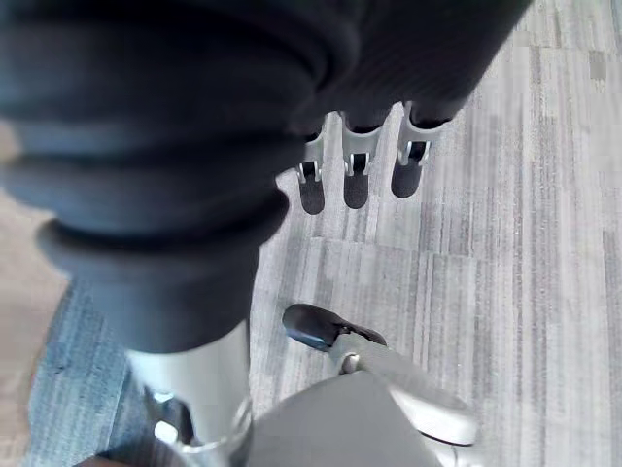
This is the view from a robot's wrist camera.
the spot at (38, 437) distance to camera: 0.563 metres.
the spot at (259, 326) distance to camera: 0.578 metres.
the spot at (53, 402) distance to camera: 0.573 metres.
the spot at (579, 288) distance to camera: 0.545 metres.
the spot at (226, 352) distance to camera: 0.086 metres.
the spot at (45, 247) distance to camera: 0.067 metres.
